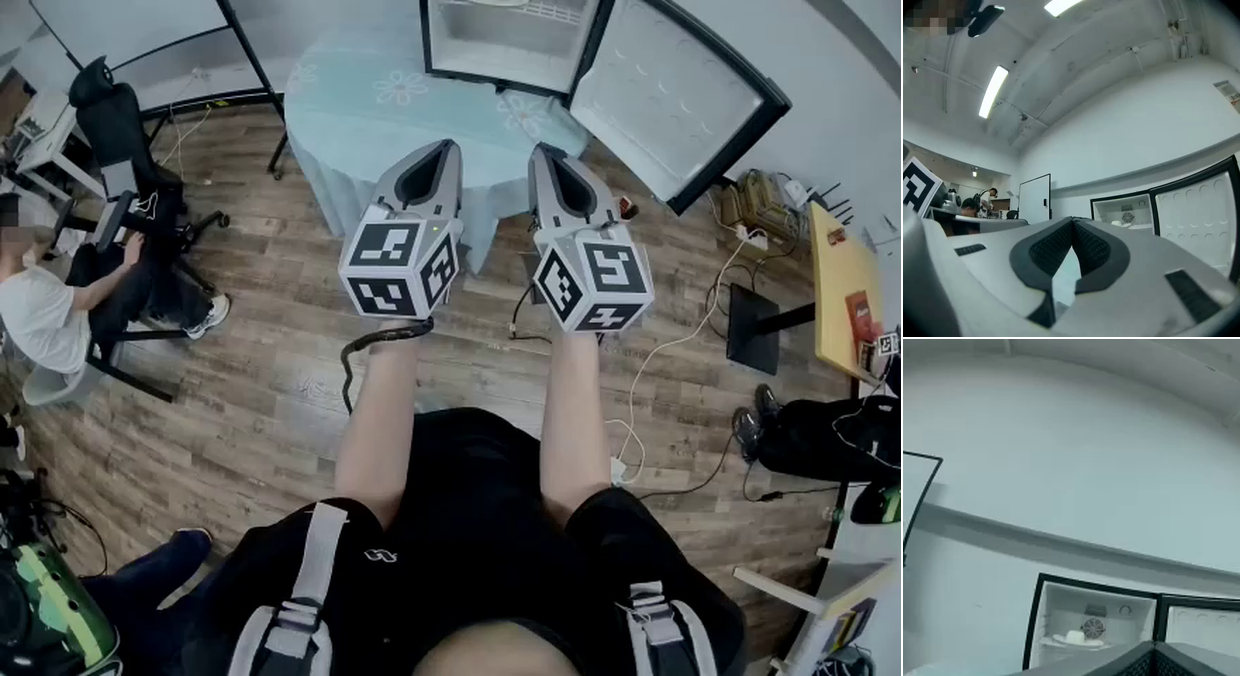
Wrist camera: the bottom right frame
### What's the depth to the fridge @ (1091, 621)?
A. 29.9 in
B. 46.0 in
A.

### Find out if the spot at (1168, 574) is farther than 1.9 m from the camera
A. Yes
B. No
B.

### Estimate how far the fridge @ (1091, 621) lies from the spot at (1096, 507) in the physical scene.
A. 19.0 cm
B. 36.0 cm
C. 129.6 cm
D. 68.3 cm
D.

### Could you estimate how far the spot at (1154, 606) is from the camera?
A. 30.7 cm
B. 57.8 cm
B.

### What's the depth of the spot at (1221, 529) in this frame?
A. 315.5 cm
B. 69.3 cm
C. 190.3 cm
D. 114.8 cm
D.

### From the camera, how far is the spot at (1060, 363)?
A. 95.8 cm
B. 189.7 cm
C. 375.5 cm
B.

